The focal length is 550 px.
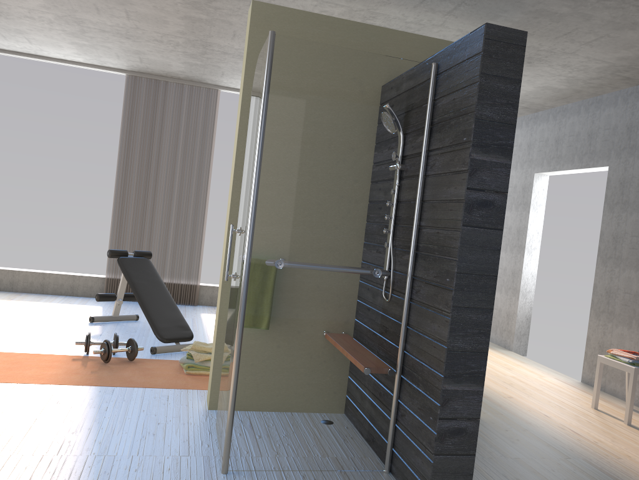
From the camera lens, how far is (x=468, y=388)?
7.95 ft

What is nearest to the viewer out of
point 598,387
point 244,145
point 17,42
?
point 244,145

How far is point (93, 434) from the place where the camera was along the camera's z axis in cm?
289

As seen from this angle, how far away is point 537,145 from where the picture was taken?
630 cm

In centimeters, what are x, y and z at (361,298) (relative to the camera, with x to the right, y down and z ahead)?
(21, 29, 272)

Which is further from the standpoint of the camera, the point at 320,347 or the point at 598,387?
the point at 598,387

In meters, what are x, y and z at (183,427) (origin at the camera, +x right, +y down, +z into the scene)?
(-0.76, 1.05, 3.11)

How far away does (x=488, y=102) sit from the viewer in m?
2.37

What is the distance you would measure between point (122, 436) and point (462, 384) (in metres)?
1.77

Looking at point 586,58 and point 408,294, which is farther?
point 586,58

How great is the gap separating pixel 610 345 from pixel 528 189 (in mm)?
2099

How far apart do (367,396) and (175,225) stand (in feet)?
15.4

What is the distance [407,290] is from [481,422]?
5.05 feet

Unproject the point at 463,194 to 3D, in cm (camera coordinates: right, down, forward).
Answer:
(62, -19, 237)

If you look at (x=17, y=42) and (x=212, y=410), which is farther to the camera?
(x=17, y=42)

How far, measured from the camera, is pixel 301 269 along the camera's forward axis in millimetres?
2638

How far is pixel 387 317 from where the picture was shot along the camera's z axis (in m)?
2.76

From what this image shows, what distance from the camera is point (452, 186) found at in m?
2.48

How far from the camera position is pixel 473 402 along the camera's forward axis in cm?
243

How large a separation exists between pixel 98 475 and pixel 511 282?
5.23 metres

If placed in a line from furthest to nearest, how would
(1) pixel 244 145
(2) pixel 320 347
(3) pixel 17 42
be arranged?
(3) pixel 17 42
(1) pixel 244 145
(2) pixel 320 347

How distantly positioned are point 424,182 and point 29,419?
96.2 inches

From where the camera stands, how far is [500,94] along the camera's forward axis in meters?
2.38
